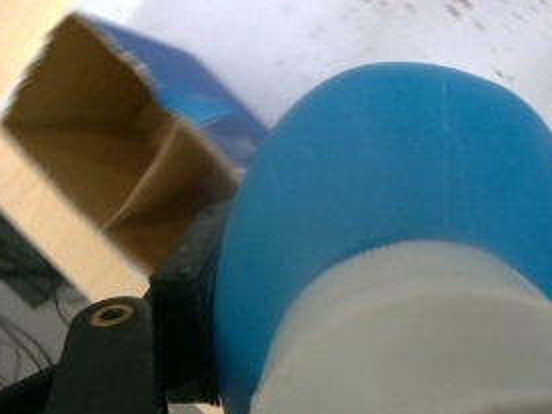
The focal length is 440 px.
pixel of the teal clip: Teal clip not visible
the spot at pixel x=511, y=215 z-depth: 7.8cm
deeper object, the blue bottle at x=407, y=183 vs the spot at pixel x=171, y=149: The spot at pixel x=171, y=149
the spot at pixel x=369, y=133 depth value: 8.6cm
